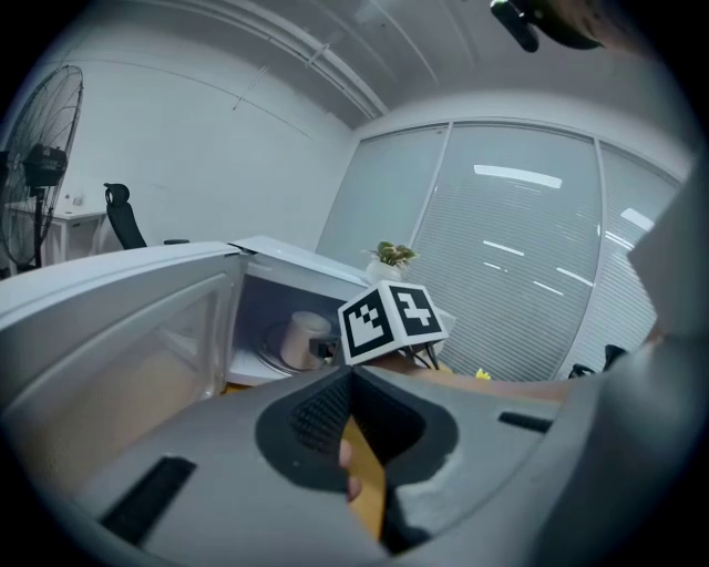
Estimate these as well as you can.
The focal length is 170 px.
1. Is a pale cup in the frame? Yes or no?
yes
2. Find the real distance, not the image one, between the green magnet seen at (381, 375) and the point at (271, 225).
I can't see the green magnet here.
